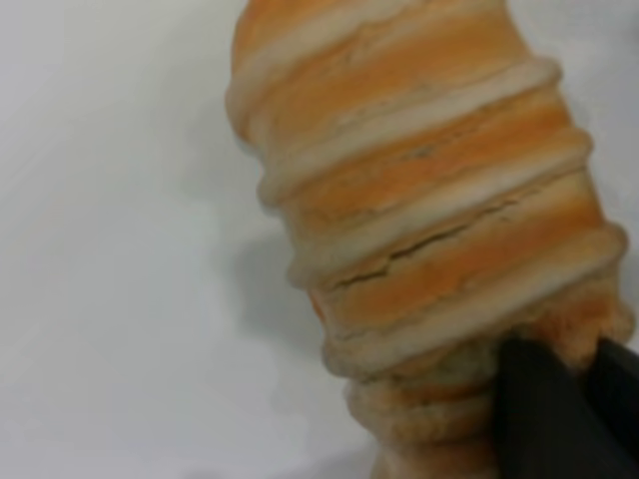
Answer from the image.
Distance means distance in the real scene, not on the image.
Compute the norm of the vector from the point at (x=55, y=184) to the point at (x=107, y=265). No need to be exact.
Estimated: 1 in.
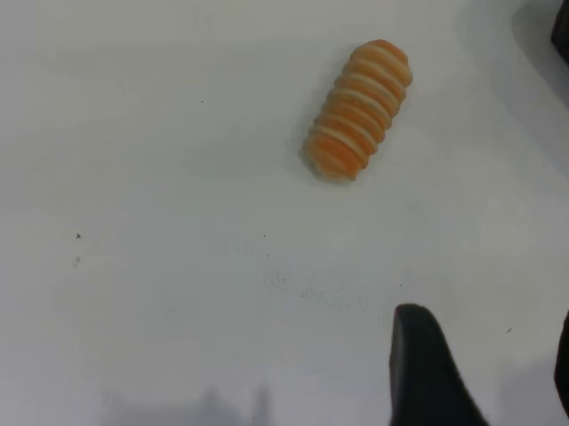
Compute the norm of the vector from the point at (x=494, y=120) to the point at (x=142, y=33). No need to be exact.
Estimated: 14 in.
